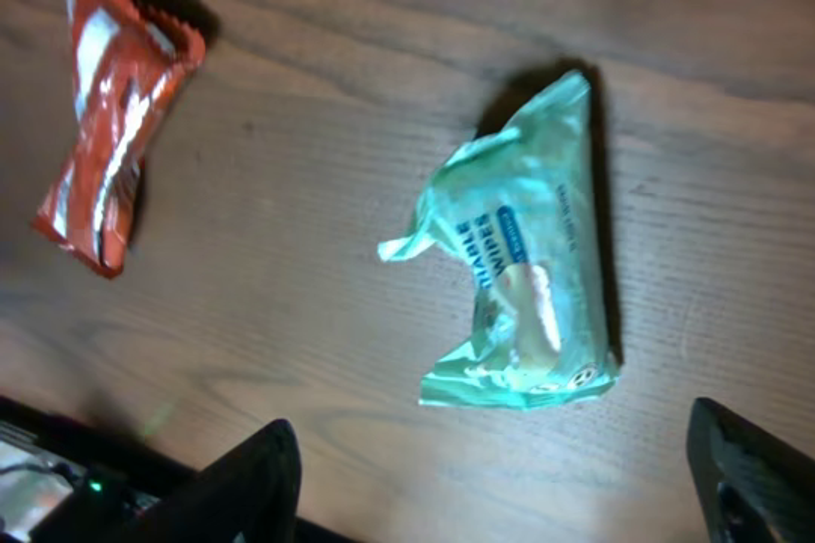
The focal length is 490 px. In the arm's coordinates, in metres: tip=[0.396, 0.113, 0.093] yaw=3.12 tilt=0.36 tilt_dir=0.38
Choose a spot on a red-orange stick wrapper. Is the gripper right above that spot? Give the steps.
Red-orange stick wrapper: pixel (139, 50)
Where the gripper would land: (553, 268)
Offset right in the picture ≈ -0.160 m
Offset up in the picture ≈ 0.054 m
Picture right, in the arm's axes = (cos(yaw), sin(yaw)) = (cos(3.12), sin(3.12)) = (-1.000, 0.022)
Picture up, in the arm's axes = (-sin(yaw), cos(yaw)) = (-0.022, -1.000)
Move = offset right × picture right + offset up × picture up = -0.160 × (-1.000, 0.022) + 0.054 × (-0.022, -1.000) = (0.159, -0.058) m
Goal = tip + move = (0.396, 0.113) + (0.159, -0.058) = (0.555, 0.055) m
Distance to move = √(0.159² + (-0.058)²) = 0.169 m
Lined up (within 0.02 m)? 0.169 ≥ 0.02, so no
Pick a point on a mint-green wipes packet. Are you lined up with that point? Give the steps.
Mint-green wipes packet: pixel (504, 205)
Where the gripper would land: (553, 268)
Offset right in the picture ≈ -0.016 m
Offset up in the picture ≈ 0.020 m
Picture right, in the arm's axes = (cos(yaw), sin(yaw)) = (cos(3.12), sin(3.12)) = (-1.000, 0.022)
Picture up, in the arm's axes = (-sin(yaw), cos(yaw)) = (-0.022, -1.000)
Move = offset right × picture right + offset up × picture up = -0.016 × (-1.000, 0.022) + 0.020 × (-0.022, -1.000) = (0.016, -0.020) m
Goal = tip + move = (0.396, 0.113) + (0.016, -0.020) = (0.412, 0.093) m
Distance to move = √(0.016² + (-0.020)²) = 0.026 m
Lined up (within 0.02 m)? 0.026 ≥ 0.02, so no
